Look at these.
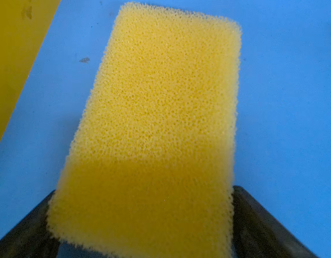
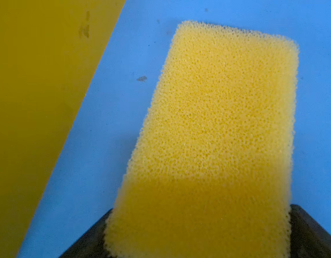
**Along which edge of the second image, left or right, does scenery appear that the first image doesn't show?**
Left

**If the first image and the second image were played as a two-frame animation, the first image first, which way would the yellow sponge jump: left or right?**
Right

